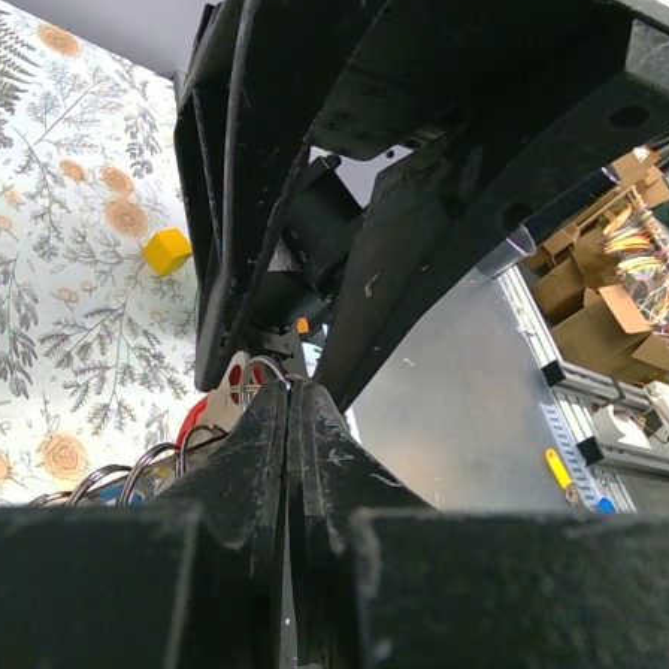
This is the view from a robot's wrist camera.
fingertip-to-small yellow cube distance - 37.1 centimeters
